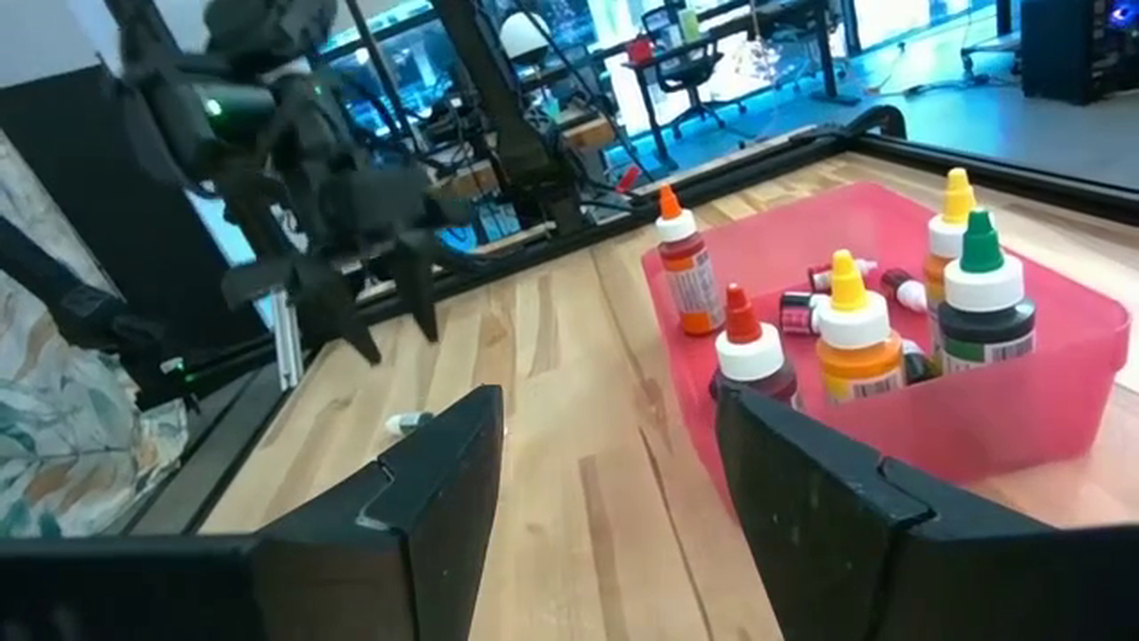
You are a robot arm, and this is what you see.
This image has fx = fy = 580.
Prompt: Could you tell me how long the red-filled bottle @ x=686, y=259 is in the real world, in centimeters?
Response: 11.7 cm

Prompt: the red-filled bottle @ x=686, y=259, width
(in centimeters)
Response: 3.3 cm

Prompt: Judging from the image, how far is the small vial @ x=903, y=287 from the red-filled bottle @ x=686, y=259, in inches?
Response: 5.7 in

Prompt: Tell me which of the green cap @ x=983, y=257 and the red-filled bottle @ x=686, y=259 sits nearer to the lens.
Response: the green cap

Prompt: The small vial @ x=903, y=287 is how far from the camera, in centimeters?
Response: 38.8 cm

